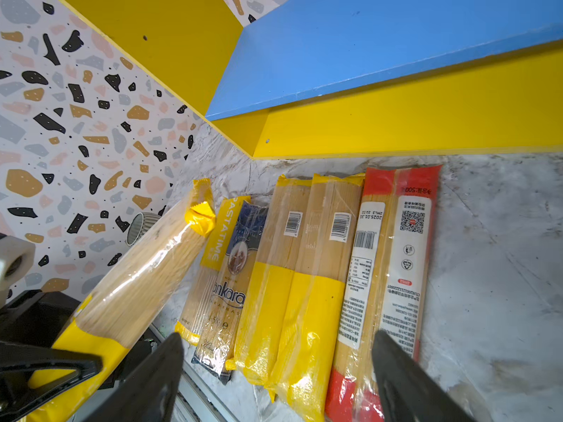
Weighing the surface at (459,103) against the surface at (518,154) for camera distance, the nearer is the surface at (518,154).
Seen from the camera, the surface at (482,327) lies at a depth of 22.6 centimeters.
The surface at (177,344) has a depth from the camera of 8.9 centimeters.
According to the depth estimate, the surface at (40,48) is 55.0 centimeters from the camera.
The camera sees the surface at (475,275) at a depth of 24.2 centimeters.
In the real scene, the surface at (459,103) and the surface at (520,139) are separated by 7.9 centimeters, point to point.
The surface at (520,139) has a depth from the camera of 25.2 centimeters.
